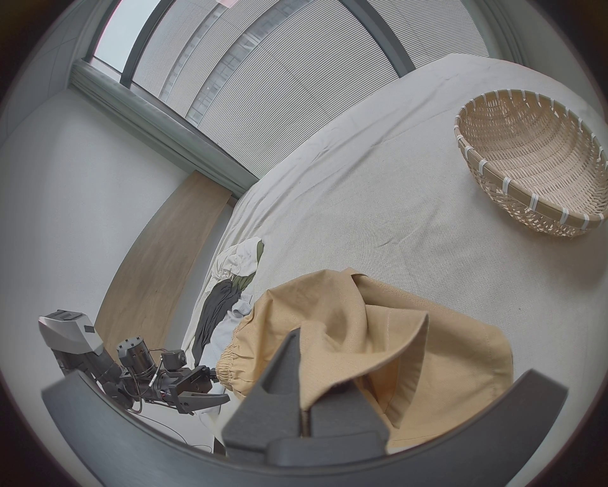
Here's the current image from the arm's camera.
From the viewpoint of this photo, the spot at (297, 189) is 23 in away.
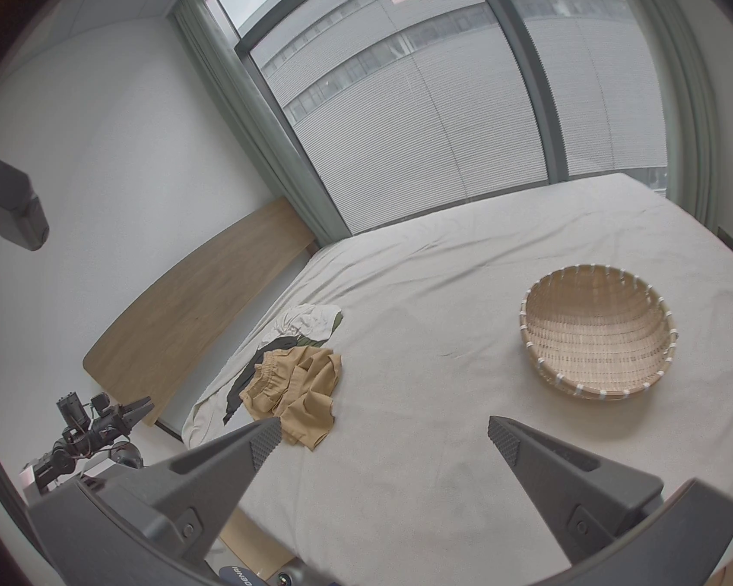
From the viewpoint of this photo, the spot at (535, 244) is 22 in away.
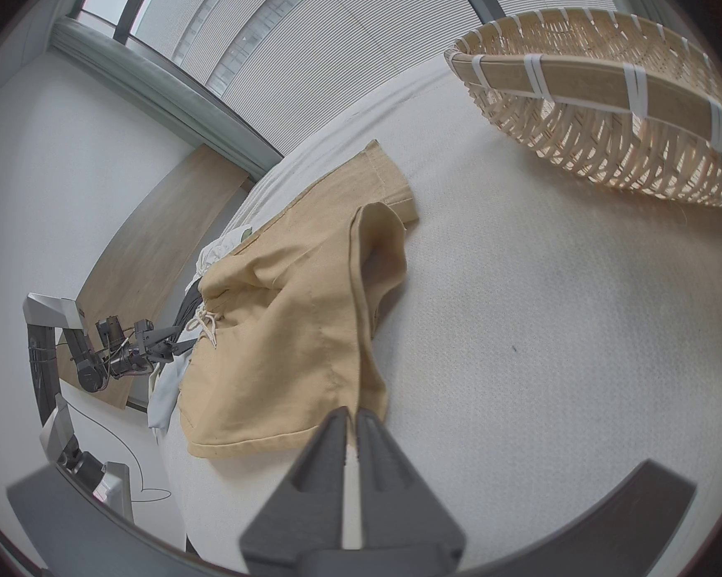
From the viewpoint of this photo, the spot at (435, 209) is 6 in away.
